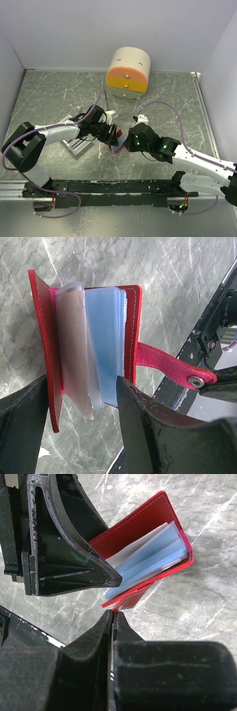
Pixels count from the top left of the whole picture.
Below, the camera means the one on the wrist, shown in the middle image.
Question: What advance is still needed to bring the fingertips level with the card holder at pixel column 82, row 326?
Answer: 2.3 centimeters

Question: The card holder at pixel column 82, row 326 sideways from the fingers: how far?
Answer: left: 0.8 centimeters

